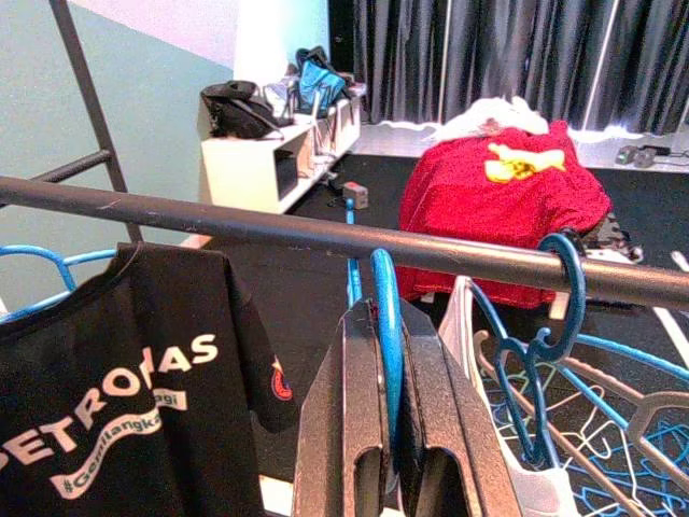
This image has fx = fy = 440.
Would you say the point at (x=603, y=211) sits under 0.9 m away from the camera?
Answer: no
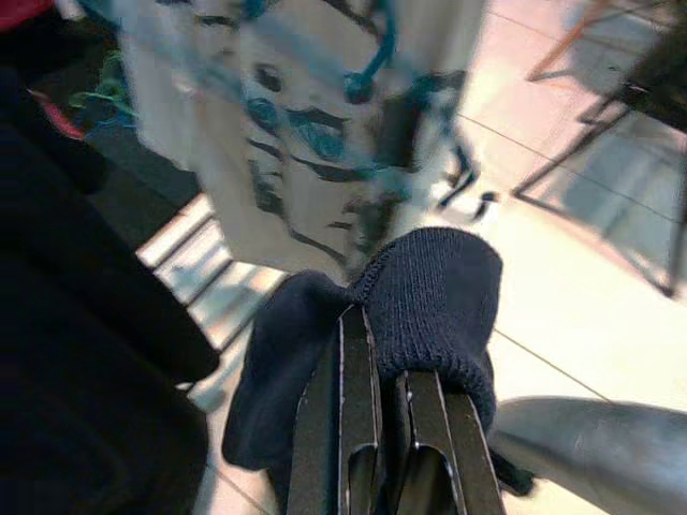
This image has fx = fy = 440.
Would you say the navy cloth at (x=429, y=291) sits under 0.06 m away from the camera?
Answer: no
